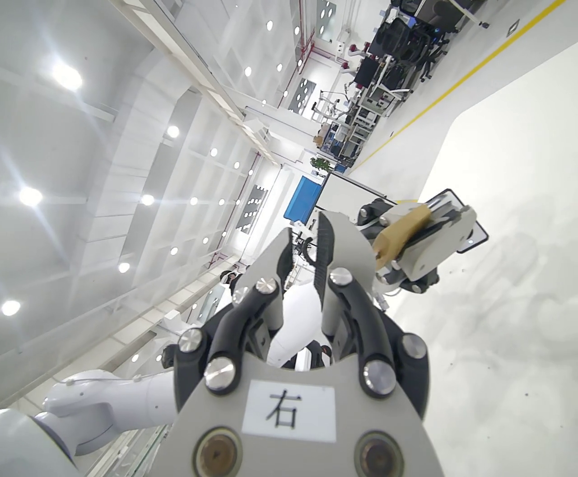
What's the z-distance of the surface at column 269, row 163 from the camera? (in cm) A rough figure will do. 628
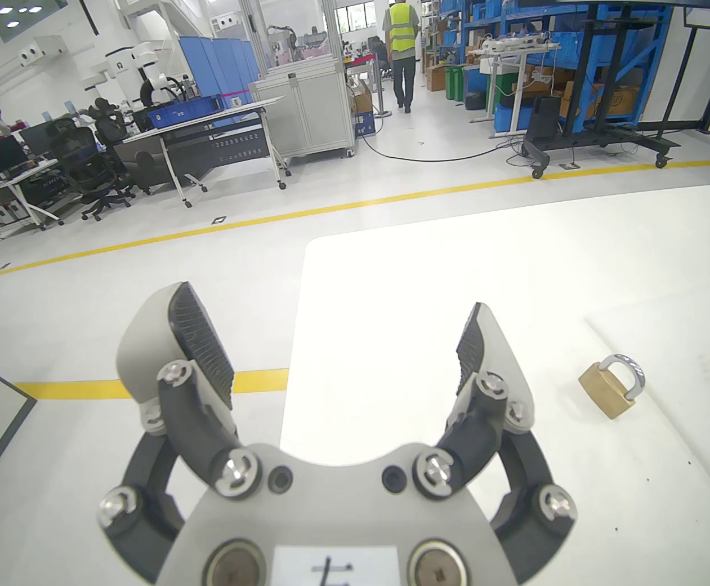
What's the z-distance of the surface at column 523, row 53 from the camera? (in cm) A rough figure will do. 218
